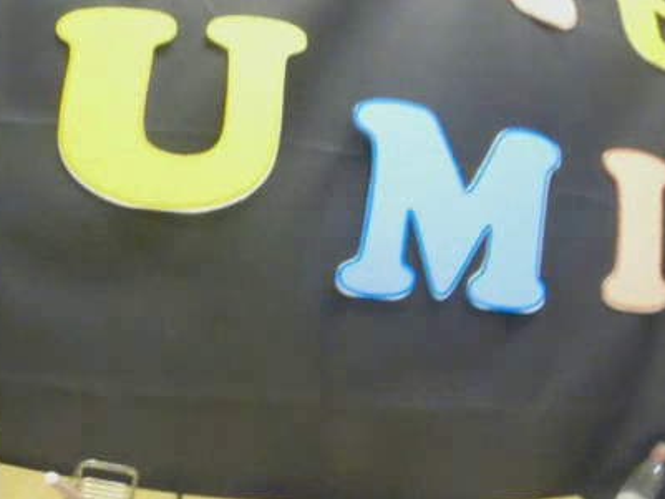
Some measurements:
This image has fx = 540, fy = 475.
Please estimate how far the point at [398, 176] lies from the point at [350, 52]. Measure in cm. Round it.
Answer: Best guess: 13cm.
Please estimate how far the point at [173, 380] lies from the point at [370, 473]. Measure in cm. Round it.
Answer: Best guess: 23cm.
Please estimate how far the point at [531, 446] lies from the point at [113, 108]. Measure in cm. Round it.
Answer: Best guess: 56cm.
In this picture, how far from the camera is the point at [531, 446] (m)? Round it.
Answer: Roughly 0.52m from the viewpoint.
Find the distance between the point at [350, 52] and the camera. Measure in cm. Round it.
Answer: Somewhere near 44cm.
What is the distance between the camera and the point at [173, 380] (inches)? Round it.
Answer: I'd say 17in.
